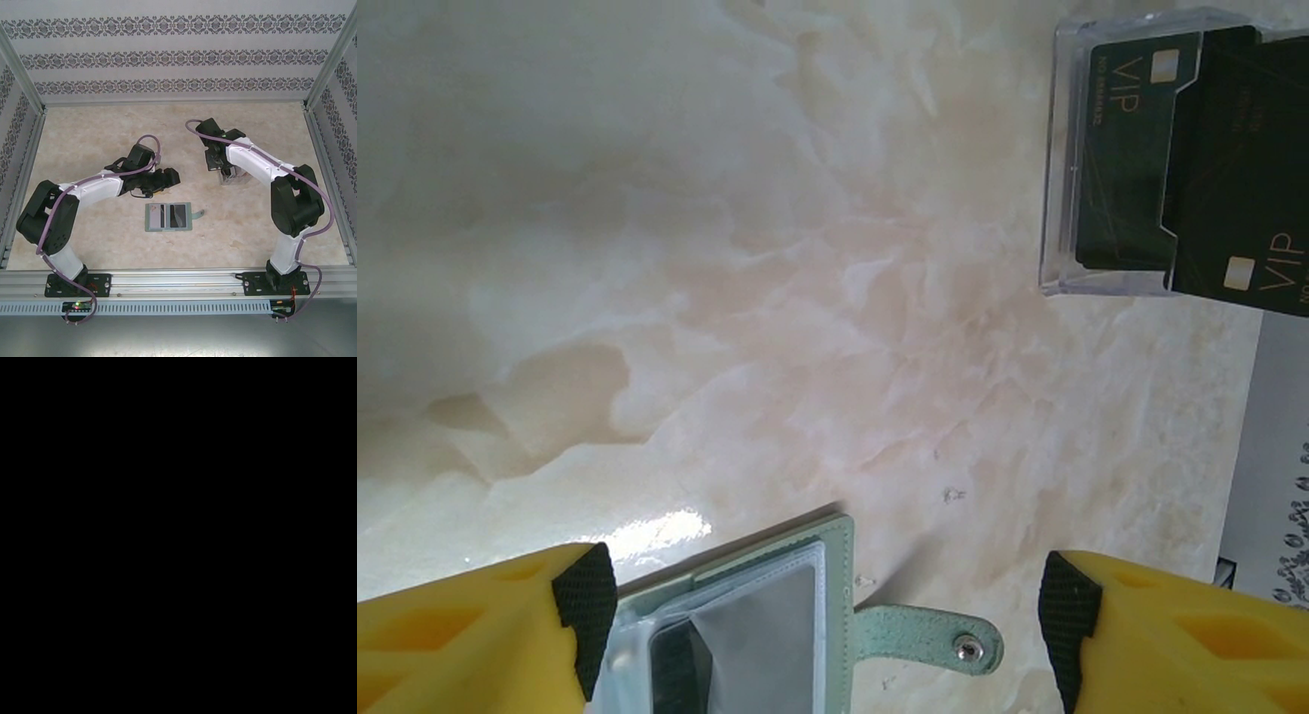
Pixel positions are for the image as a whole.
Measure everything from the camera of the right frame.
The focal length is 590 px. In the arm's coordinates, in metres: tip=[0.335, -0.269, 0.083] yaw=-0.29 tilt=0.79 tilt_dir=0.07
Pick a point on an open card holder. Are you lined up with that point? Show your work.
Open card holder: pixel (761, 626)
Where the gripper would land if lowered vertically: (638, 462)
Error right in the image ≈ 0.029 m
Error up in the image ≈ -0.054 m
Image right, in the arm's axes = (cos(yaw), sin(yaw)) = (cos(-0.29), sin(-0.29)) = (0.958, -0.286)
Image up, in the arm's axes = (-sin(yaw), cos(yaw)) = (0.286, 0.958)
Move = error right * image right + error up * image up = 0.029 * (0.958, -0.286) + (-0.054) * (0.286, 0.958) = (0.012, -0.060) m
Goal = tip + move = (0.335, -0.269) + (0.012, -0.060) = (0.347, -0.329) m
Length of the move = sqrt(0.012^2 + (-0.060)^2) = 0.061 m
Lined up (within 0.02 m)? 0.061 >= 0.02, so no
